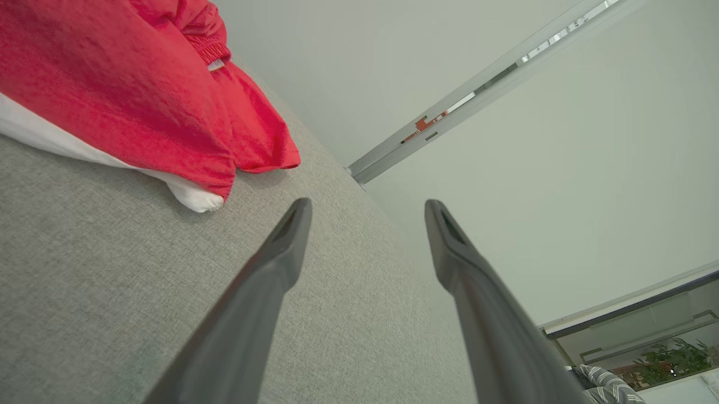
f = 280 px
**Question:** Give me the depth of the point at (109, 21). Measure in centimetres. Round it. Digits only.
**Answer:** 14

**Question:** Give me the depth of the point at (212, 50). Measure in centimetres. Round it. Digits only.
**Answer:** 23

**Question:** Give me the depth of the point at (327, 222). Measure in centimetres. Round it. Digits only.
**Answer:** 33

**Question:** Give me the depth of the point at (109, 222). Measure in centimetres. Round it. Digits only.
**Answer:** 16

